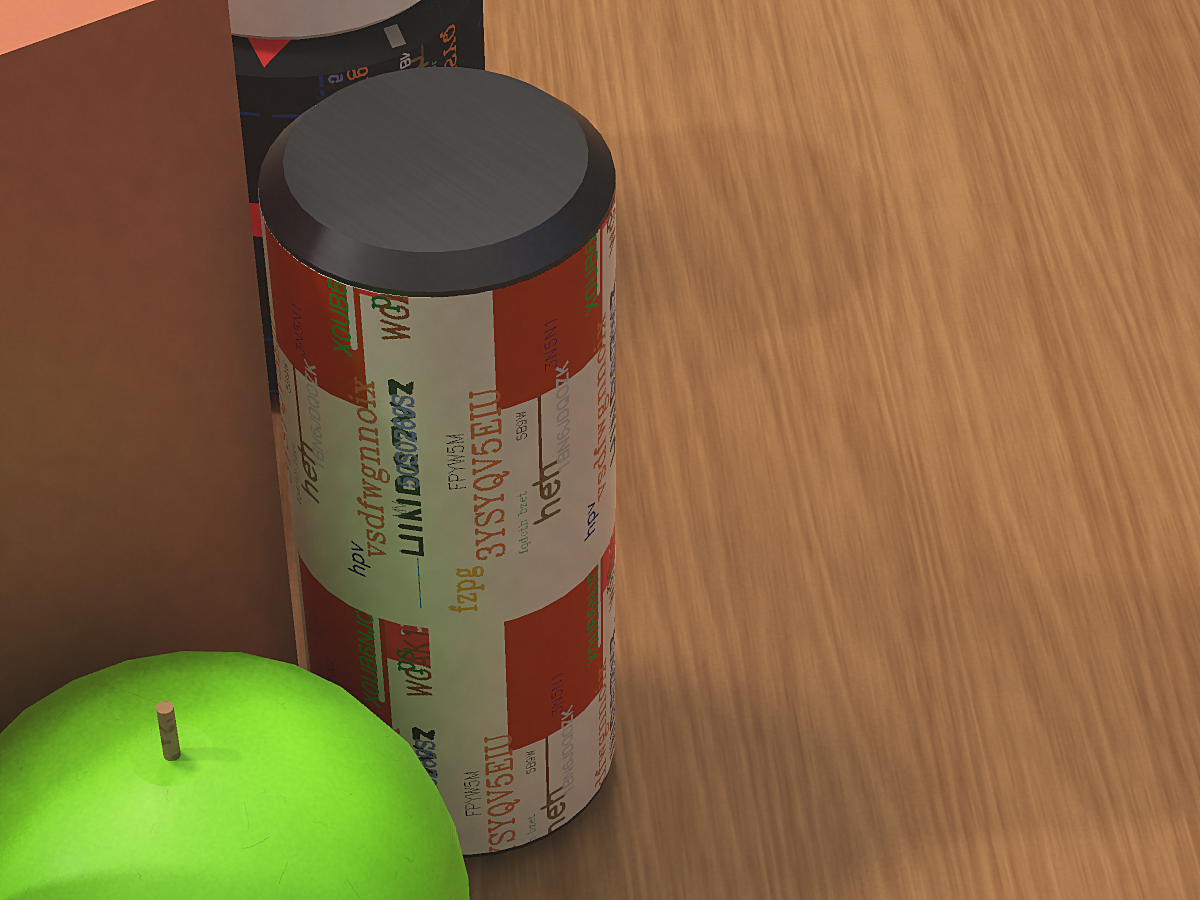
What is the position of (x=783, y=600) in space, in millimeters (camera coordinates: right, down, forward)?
(35, 28, 550)

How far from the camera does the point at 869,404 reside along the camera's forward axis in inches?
23.24

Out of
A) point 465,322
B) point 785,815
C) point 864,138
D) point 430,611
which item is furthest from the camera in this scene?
point 864,138

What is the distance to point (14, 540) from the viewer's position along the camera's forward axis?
44.1 centimetres

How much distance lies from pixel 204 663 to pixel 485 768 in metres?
0.063

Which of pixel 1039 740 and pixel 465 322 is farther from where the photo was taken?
pixel 1039 740

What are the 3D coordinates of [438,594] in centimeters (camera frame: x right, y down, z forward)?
(-2.5, 2.3, 45.6)

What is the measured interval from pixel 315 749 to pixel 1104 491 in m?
0.205

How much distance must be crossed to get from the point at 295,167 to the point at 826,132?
249mm

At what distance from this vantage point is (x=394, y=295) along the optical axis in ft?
1.362

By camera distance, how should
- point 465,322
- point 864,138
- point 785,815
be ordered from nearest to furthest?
point 465,322
point 785,815
point 864,138

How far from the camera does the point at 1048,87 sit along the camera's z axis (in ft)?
2.197

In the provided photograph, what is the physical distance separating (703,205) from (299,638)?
15.1 cm

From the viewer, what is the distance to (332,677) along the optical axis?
0.483 m

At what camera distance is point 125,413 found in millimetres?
439

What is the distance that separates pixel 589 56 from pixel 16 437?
0.912 ft

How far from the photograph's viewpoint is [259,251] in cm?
55.9

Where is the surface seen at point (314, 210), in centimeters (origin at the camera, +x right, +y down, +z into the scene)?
(-4.1, -3.5, 42.1)

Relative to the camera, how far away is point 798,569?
1.825 feet

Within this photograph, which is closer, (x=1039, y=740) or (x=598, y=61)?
(x=1039, y=740)

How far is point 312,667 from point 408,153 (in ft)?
0.334

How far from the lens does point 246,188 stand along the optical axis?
0.427m
